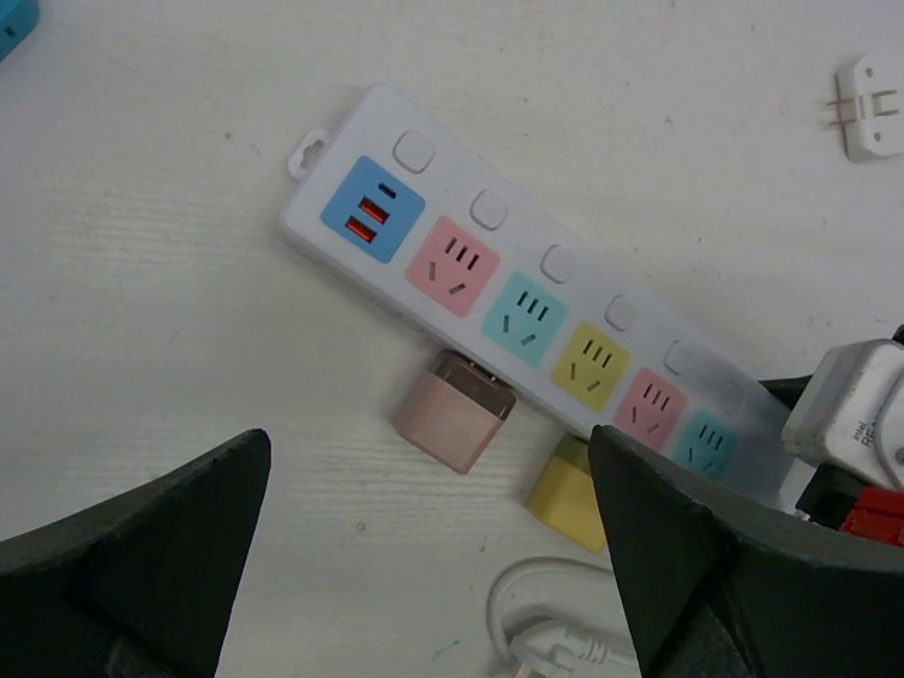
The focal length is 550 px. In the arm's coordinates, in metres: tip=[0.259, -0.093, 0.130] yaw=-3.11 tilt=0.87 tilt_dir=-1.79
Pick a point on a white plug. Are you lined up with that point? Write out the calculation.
White plug: at (870, 81)
Spot straight below the gripper: (367, 392)
Error right in the picture ≈ 0.310 m
Error up in the picture ≈ 0.189 m
Picture right, in the arm's axes = (cos(yaw), sin(yaw)) = (cos(-3.11), sin(-3.11)) = (-1.000, -0.032)
Picture up, in the arm's axes = (-sin(yaw), cos(yaw)) = (0.032, -1.000)
Move = error right * picture right + error up * picture up = 0.310 * (-1.000, -0.032) + 0.189 * (0.032, -1.000) = (-0.304, -0.199) m
Goal = tip + move = (0.259, -0.093) + (-0.304, -0.199) = (-0.045, -0.292) m
Distance to move = sqrt((-0.304)^2 + (-0.199)^2) = 0.363 m
Lined up (within 0.02 m)? 0.363 >= 0.02, so no
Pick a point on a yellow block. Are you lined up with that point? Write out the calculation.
Yellow block: at (562, 500)
Spot straight below the gripper: (367, 392)
Error right in the picture ≈ 0.092 m
Error up in the picture ≈ -0.053 m
Picture right, in the arm's axes = (cos(yaw), sin(yaw)) = (cos(-3.11), sin(-3.11)) = (-1.000, -0.032)
Picture up, in the arm's axes = (-sin(yaw), cos(yaw)) = (0.032, -1.000)
Move = error right * picture right + error up * picture up = 0.092 * (-1.000, -0.032) + (-0.053) * (0.032, -1.000) = (-0.094, 0.050) m
Goal = tip + move = (0.259, -0.093) + (-0.094, 0.050) = (0.165, -0.043) m
Distance to move = sqrt((-0.094)^2 + 0.050^2) = 0.106 m
Lined up (within 0.02 m)? 0.106 >= 0.02, so no
